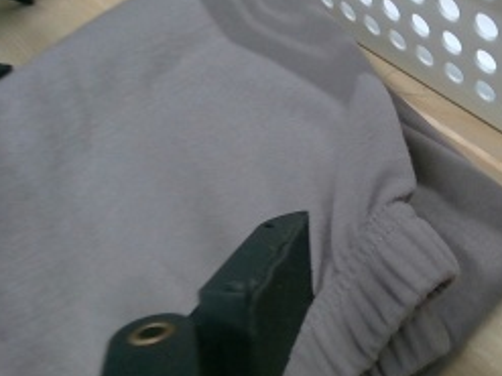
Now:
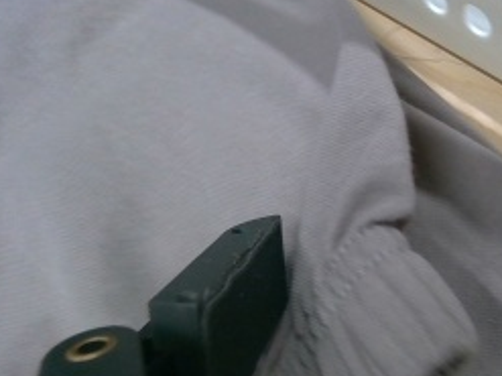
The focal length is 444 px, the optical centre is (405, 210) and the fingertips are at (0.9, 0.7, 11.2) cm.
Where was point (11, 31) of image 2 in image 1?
[101, 64]
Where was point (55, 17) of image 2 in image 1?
[135, 54]
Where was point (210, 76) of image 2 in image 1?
[261, 101]
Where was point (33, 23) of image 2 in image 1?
[118, 58]
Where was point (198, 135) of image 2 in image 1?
[254, 143]
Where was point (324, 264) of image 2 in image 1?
[361, 225]
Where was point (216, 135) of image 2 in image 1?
[268, 144]
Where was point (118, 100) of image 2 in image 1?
[191, 117]
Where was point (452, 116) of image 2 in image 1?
[435, 135]
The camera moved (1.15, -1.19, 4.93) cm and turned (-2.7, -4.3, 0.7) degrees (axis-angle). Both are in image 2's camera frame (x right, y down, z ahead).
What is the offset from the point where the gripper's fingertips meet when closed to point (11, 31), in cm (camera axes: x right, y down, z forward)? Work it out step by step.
Same point in image 1: (101, 64)
Lens distortion: small
Corrected for the turn = (101, 64) rotated by (2.7, 4.3, -0.7) degrees = (141, 51)
Disparity in x = 141 − 11 = 130 px
Pixels from centre = 141 − 405 = -264 px
Depth = (focal length × move right − pixels from centre × move ahead) ÷ disparity = (444 × 1.15 − (-264) × 4.93) ÷ 130 = (510.6 − (-1301.52)) ÷ 130 = 1812.12 ÷ 130 = 13.9 cm
Right of the camera ≈ -12.5 cm
Down from the camera ≈ -5.7 cm
From the fingertips = (right, down, depth) − fingertips = (-12.5, -5.7, 13.9) − (0.9, 0.7, 11.2) = (-13.4, -6.4, 2.7) cm
Between the fingers? no
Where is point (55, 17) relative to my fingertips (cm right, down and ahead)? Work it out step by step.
Same point in image 1: (135, 54)
Lens distortion: small
Corrected for the turn = (135, 54) rotated by (2.7, 4.3, -0.7) degrees = (173, 40)
Disparity in x = 173 − 55 = 118 px
Pixels from centre = 173 − 405 = -232 px
Depth = (focal length × move right − pixels from centre × move ahead) ÷ disparity = (444 × 1.15 − (-232) × 4.93) ÷ 118 = (510.6 − (-1143.76)) ÷ 118 = 1654.36 ÷ 118 = 14.0 cm
Right of the camera ≈ -11.2 cm
Down from the camera ≈ -6.2 cm
From the fingertips = (right, down, depth) − fingertips = (-11.2, -6.2, 14.0) − (0.9, 0.7, 11.2) = (-12.1, -6.9, 2.8) cm
Between the fingers? no
